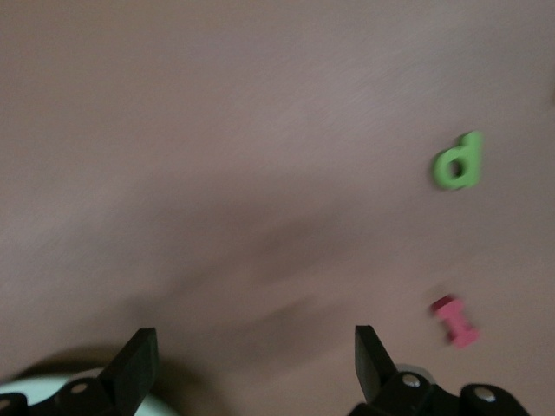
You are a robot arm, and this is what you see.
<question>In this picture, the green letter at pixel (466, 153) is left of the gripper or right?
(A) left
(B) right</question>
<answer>B</answer>
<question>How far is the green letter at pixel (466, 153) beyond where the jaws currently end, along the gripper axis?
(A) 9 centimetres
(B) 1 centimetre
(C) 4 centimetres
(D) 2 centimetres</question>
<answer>C</answer>
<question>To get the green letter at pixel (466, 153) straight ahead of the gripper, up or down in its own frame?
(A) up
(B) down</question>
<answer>A</answer>
